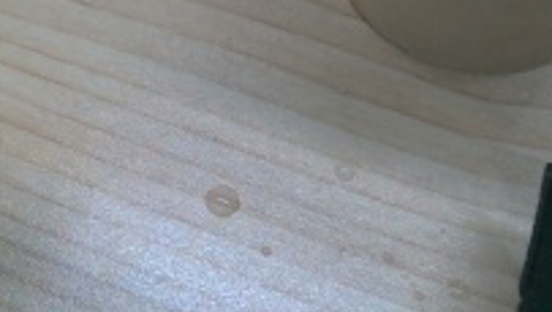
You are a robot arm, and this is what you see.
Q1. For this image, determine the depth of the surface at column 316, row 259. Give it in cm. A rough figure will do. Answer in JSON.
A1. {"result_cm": 10}

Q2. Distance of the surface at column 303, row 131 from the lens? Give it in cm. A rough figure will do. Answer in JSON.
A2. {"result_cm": 11}

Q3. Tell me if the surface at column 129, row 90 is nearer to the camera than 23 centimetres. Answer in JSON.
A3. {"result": true}

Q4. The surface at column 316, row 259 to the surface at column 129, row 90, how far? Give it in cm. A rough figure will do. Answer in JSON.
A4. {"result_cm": 5}

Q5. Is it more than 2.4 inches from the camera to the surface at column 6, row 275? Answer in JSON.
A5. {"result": true}

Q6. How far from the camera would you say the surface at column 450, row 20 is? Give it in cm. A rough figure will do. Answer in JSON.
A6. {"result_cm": 11}

